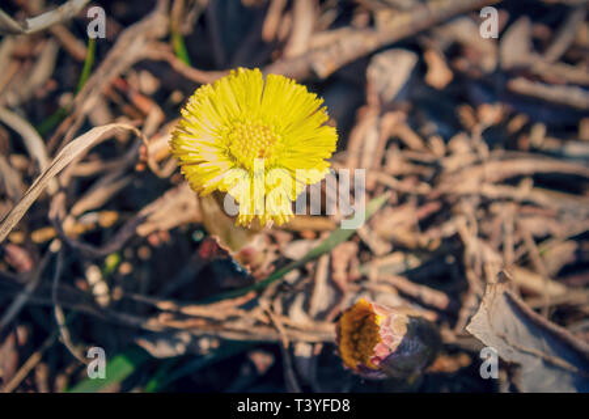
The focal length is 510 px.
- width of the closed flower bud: 1.0 cm
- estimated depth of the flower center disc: 7.3 cm
